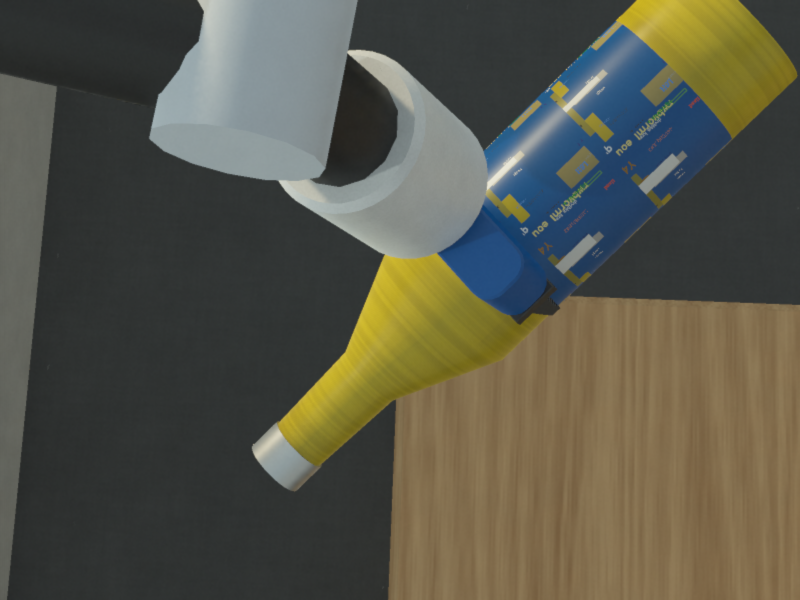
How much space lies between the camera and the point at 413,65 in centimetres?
160.1

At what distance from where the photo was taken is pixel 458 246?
62.7 cm

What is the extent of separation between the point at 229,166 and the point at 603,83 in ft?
0.771

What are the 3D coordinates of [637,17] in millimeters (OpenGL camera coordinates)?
(106, 126, -702)

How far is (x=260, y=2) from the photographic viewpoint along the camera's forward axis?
18.90 inches

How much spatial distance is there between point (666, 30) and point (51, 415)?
98.7 cm

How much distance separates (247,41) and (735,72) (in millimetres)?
284

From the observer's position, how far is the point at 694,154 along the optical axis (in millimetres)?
702

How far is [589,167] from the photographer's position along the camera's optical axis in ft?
2.272

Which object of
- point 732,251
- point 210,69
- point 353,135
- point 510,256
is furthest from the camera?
point 732,251

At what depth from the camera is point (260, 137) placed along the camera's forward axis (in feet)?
1.565

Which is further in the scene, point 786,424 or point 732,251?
point 732,251

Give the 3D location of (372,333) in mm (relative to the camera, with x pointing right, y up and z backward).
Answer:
(-13, -15, -726)

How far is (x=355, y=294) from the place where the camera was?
1557 mm

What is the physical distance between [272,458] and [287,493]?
788mm

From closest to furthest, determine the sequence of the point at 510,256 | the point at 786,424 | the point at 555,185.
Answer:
the point at 510,256 < the point at 555,185 < the point at 786,424

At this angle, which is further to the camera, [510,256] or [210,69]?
[510,256]

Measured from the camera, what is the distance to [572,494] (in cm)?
106.2

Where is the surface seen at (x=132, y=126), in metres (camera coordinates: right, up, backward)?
(-0.269, 0.175, -1.589)

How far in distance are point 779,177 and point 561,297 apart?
0.917 m

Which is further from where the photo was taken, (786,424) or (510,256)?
(786,424)

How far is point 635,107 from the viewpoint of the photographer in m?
0.689
